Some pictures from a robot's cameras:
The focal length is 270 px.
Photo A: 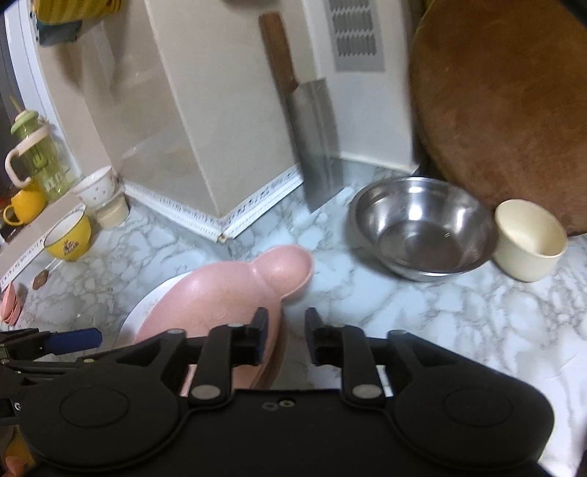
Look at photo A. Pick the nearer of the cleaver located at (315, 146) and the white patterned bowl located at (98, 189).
The cleaver.

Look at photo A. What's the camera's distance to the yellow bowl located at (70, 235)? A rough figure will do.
44 cm.

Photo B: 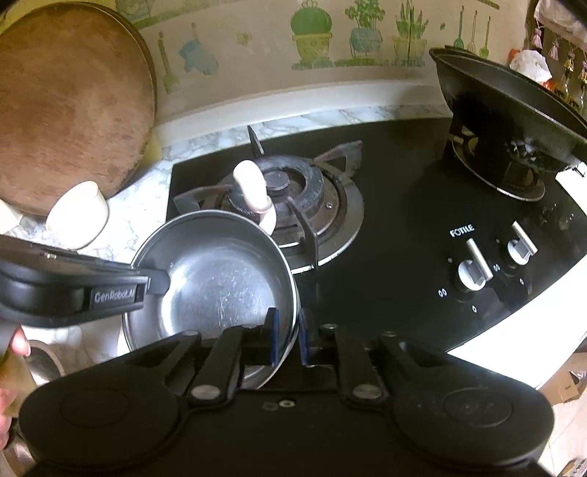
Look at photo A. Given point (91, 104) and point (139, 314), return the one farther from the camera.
Point (91, 104).

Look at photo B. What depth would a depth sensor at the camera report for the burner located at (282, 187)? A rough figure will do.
31 cm.

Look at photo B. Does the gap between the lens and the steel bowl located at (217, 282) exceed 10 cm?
Yep.

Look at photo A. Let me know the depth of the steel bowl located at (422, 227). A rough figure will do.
36 cm.

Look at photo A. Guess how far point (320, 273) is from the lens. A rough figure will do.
34 cm.

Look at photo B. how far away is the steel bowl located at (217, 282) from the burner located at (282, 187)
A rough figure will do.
16 cm.

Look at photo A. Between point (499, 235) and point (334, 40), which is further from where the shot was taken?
Point (334, 40).

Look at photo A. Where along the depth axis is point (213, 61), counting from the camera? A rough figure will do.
24 cm.

